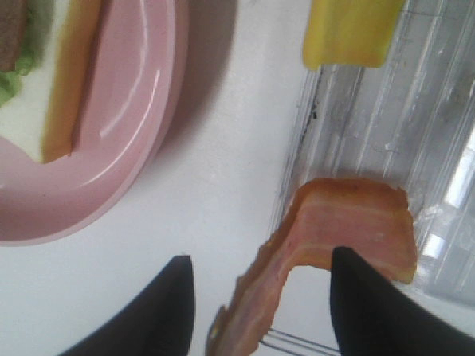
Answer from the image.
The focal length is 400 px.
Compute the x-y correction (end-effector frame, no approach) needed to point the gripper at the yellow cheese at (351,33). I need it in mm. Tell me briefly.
Approximately 29mm right and 70mm up.
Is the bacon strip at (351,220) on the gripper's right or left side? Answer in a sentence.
I'd say right.
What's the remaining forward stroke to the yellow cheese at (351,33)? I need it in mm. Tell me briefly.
Still 26mm.
